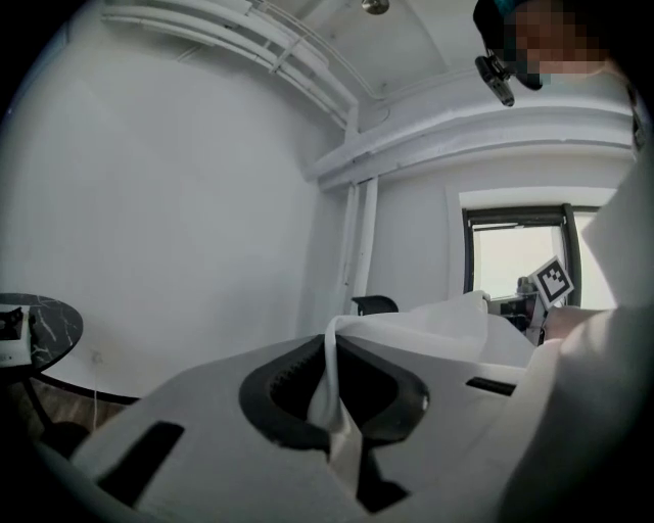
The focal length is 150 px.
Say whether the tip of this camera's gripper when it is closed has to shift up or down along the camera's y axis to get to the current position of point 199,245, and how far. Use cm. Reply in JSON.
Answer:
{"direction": "up", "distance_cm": 14.5}

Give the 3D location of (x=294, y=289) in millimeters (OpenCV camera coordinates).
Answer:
(-284, 255, 1304)

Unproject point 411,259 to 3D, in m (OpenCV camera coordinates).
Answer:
(0.611, -0.001, 1.046)

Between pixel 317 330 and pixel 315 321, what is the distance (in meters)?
0.110

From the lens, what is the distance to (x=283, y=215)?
4.015 ft

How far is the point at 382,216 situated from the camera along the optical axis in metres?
1.285

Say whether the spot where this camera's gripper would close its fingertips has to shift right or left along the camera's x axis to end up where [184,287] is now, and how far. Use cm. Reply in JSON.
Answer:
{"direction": "left", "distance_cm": 89.4}

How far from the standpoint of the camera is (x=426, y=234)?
996 millimetres

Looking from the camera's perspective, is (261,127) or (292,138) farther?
(292,138)

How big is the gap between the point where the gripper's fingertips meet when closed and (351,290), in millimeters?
1056

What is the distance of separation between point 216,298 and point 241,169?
94.5cm

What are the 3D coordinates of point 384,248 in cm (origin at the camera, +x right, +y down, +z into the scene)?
(46.7, -9.4, 121.6)

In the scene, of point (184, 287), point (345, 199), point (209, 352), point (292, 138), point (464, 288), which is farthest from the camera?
point (345, 199)

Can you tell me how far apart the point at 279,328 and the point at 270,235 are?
0.771m

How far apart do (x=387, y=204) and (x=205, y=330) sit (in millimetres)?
1711

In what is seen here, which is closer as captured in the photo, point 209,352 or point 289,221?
point 209,352

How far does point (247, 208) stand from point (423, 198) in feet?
4.378

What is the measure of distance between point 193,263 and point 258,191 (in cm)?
68.2

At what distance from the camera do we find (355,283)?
1.108 m

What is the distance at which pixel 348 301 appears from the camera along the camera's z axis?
44.83 inches

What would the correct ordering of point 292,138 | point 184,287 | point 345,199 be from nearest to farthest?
1. point 184,287
2. point 292,138
3. point 345,199

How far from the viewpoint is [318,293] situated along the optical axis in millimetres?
1483

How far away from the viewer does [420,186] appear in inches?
42.31

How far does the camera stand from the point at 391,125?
2.294 ft

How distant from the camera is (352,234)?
1.224 meters

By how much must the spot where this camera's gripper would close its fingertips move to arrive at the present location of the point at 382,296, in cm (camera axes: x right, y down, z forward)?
(30.6, 15.6, 72.9)

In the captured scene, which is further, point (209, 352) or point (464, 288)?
point (464, 288)
